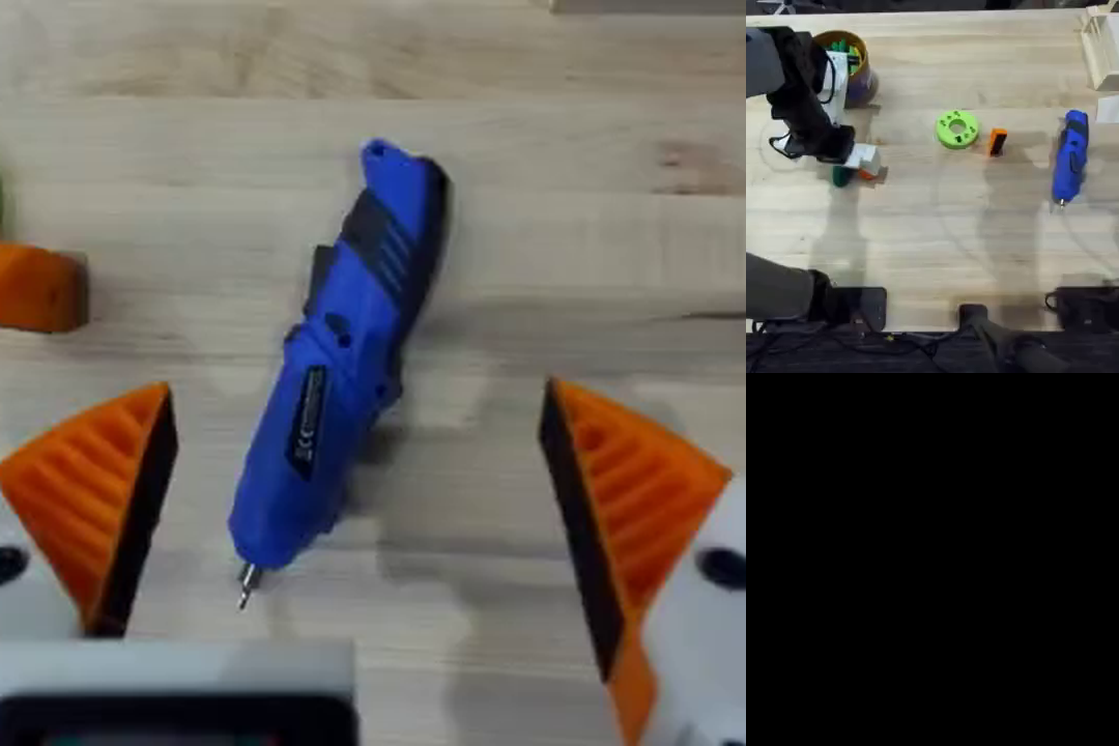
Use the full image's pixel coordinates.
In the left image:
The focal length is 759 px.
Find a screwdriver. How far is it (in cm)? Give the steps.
Pixel: (338, 373)
Opposite edges: (275, 569), (412, 156)
Apparent span = √((412 - 275)² + (569 - 156)²) = 435 px
Physical span ≈ 19.7 cm
Depth = focal length × physical span / apparent span = 759 × 19.7 / 435 = 34.4 cm
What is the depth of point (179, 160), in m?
0.385
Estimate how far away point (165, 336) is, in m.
0.384
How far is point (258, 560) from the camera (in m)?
0.343
